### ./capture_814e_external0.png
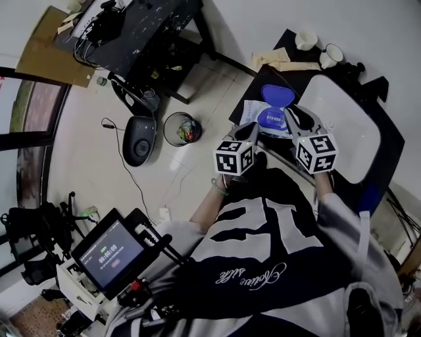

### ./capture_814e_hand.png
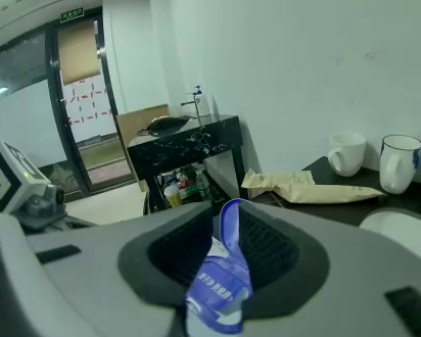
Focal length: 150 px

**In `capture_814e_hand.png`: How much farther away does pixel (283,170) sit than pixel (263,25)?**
22.3 centimetres.

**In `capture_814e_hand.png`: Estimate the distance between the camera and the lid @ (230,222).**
23.7 centimetres.

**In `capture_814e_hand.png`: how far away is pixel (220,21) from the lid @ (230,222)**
81.0 centimetres.

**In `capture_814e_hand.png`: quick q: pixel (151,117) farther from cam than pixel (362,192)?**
Yes.

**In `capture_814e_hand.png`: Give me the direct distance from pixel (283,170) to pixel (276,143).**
10.9 centimetres.

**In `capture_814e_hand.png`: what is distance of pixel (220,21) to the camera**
51.4 centimetres.

